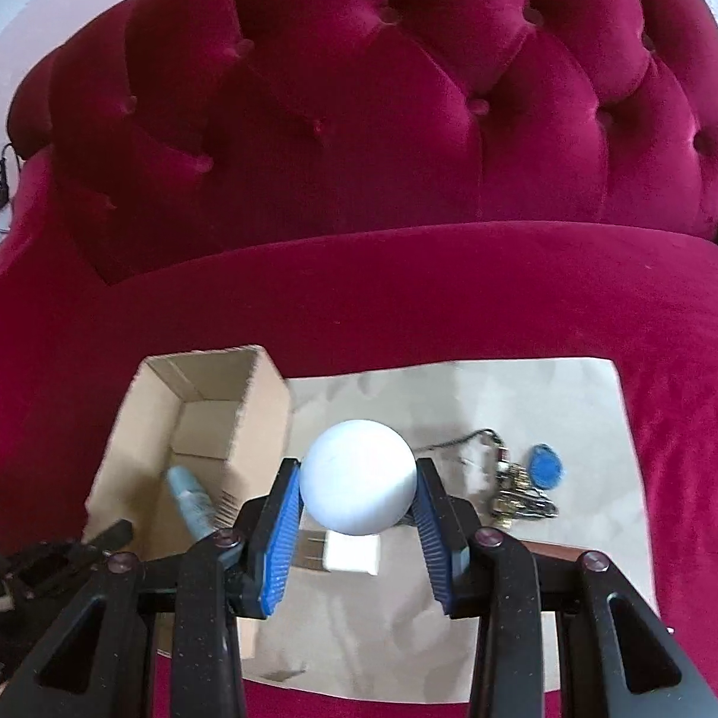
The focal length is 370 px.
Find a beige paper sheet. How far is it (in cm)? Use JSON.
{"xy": [359, 636], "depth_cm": 18.6}
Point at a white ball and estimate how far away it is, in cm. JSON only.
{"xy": [359, 472], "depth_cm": 11.0}
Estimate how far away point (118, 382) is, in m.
0.352
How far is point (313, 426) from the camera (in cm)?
28.0
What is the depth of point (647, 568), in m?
0.166
